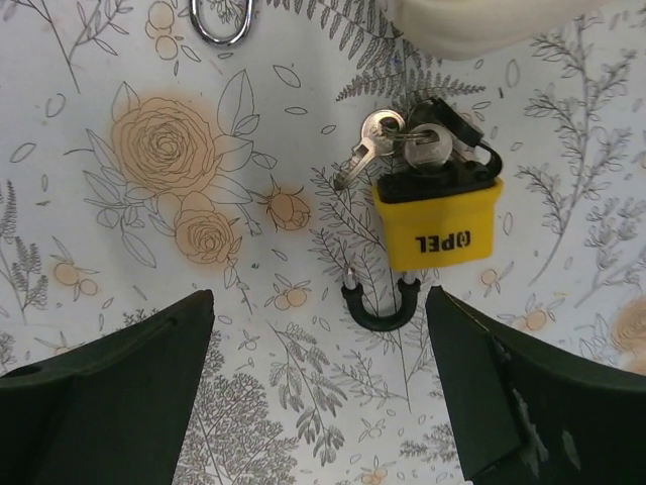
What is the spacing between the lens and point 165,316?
11.2cm

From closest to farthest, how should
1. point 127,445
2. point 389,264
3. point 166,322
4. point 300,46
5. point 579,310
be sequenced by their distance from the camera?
point 127,445, point 166,322, point 300,46, point 389,264, point 579,310

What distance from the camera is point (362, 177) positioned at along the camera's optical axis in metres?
0.174

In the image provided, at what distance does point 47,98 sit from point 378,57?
12.9cm

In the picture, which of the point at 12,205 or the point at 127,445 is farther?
the point at 12,205

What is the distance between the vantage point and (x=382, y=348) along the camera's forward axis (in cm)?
21.2

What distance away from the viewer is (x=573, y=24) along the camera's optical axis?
0.155 m

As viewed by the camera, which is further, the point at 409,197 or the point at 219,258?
the point at 219,258

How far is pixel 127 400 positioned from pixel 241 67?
0.123 meters

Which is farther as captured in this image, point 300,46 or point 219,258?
point 219,258

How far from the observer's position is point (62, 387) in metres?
0.064

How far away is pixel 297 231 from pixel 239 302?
0.046m

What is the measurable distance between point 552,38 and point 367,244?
4.41 inches

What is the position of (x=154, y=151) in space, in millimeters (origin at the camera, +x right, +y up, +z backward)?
(-69, 39, -162)

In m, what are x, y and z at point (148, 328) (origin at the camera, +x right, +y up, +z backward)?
(-0.045, -0.021, -0.102)

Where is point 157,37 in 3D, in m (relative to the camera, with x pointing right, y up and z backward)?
(-0.061, 0.078, -0.146)

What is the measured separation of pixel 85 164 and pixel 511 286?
0.677 ft

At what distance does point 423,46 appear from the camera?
11.3cm

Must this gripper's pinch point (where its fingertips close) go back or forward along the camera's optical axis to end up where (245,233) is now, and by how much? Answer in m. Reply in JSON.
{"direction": "forward", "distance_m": 0.030}

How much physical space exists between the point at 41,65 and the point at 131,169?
0.047m

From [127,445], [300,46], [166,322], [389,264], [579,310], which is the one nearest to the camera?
[127,445]

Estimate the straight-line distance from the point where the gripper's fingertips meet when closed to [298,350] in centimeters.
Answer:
7.0

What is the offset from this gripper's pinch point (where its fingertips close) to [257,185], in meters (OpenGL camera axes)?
(-0.027, 0.046, -0.022)

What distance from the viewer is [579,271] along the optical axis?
7.97 inches

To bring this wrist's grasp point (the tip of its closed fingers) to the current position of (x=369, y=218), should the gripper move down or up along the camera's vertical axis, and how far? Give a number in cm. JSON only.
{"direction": "up", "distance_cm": 3.2}

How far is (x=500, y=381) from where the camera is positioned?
3.42 inches

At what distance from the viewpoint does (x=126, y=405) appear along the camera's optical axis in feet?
0.274
